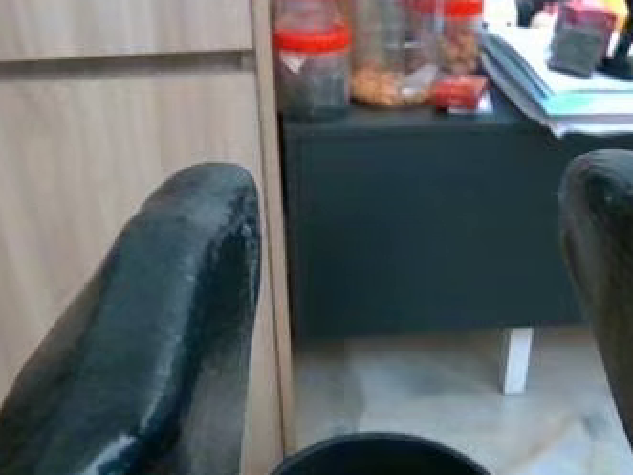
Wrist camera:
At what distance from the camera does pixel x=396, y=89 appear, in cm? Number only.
106.6

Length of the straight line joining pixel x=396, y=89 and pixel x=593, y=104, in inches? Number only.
10.2

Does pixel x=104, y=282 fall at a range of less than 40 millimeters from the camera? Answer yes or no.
no

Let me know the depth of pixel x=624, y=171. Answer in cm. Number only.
8.3

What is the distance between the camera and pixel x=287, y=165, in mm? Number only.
1018

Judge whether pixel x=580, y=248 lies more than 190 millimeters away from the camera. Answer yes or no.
no

